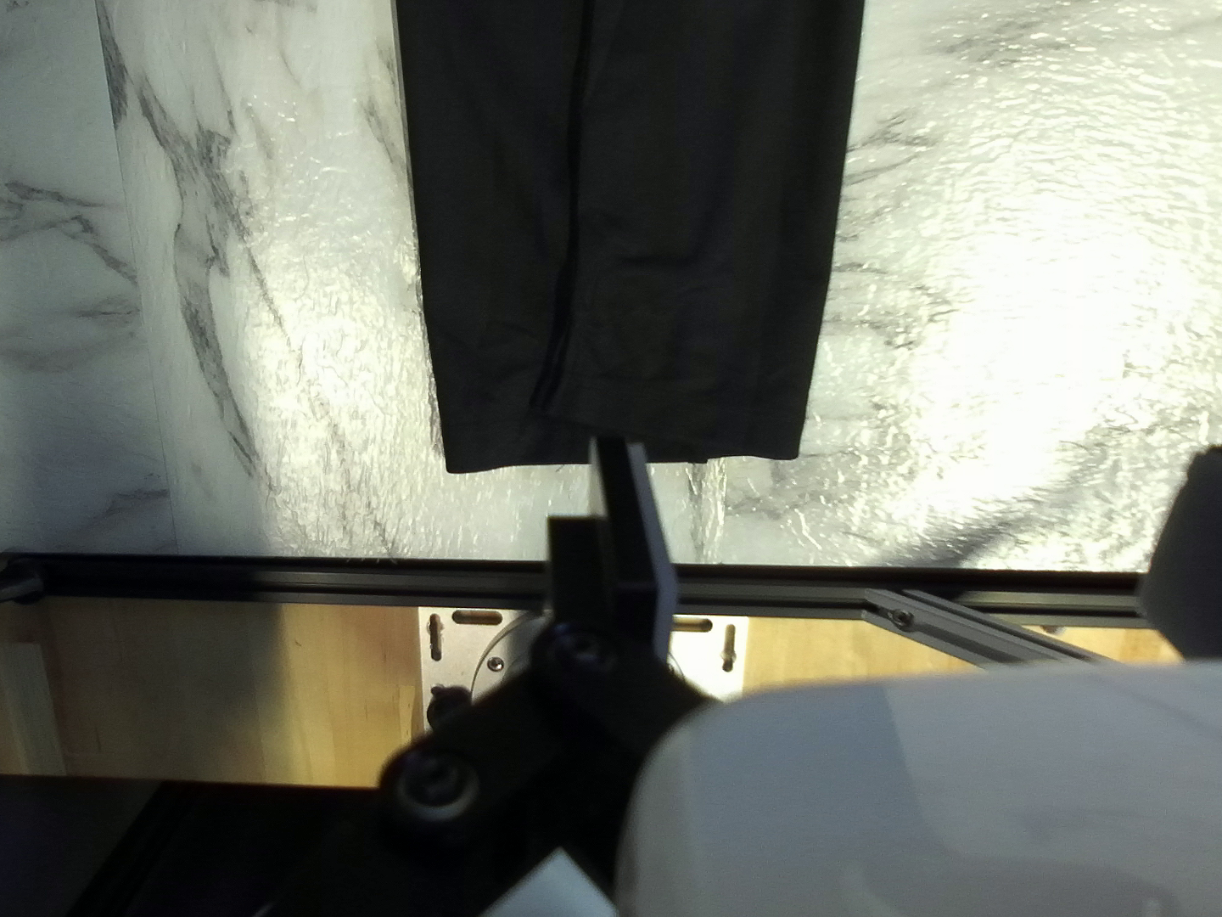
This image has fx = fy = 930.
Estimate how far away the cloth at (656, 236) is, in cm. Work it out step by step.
Actual size ≈ 19.9 cm
Edge pixels: (417, 236), (832, 236)
Size in pixels = 832 - 417 = 415 px
Distance from the camera = focal length * actual size / size in pixels = 930 * 19.9 / 415 = 44.6 cm
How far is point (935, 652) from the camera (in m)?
0.518
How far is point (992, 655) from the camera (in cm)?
44.7
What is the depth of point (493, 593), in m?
0.518
